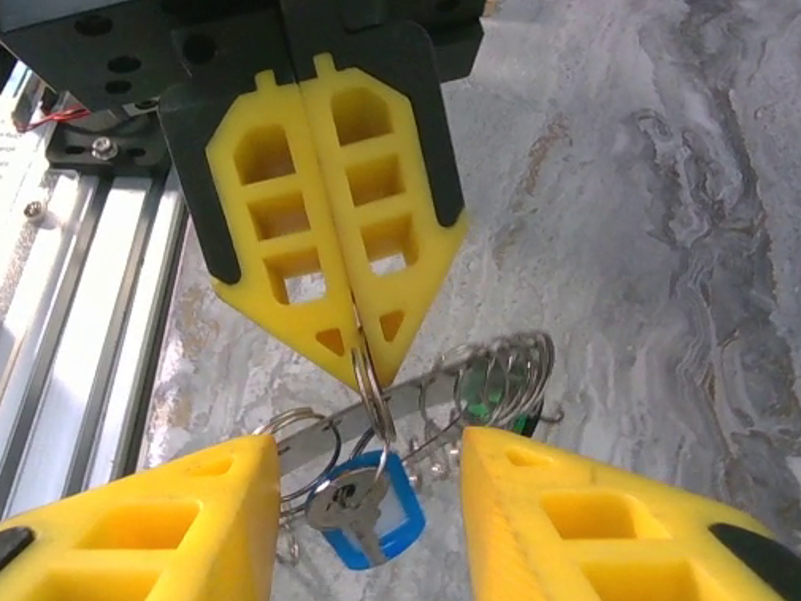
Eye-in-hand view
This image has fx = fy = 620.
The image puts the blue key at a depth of 12.9 cm.
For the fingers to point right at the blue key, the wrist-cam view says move down.
